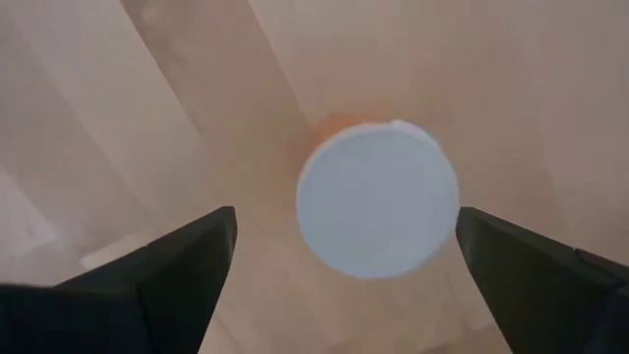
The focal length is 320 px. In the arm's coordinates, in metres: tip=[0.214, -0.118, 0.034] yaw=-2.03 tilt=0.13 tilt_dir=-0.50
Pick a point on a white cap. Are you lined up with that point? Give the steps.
White cap: pixel (378, 187)
Spot straight below the gripper: (345, 231)
Offset right in the image ≈ 0.006 m
Offset up in the image ≈ 0.021 m
Image right, in the arm's axes = (cos(yaw), sin(yaw)) = (cos(-2.03), sin(-2.03)) = (-0.443, -0.896)
Image up, in the arm's axes = (-sin(yaw), cos(yaw)) = (0.896, -0.443)
Move = offset right · image right + offset up · image up = 0.006 · (-0.443, -0.896) + 0.021 · (0.896, -0.443) = (0.016, -0.015) m
Goal = tip + move = (0.214, -0.118) + (0.016, -0.015) = (0.230, -0.133) m
Distance to move = √(0.016² + (-0.015)²) = 0.022 m
Lined up (within 0.02 m)? 0.022 ≥ 0.02, so no
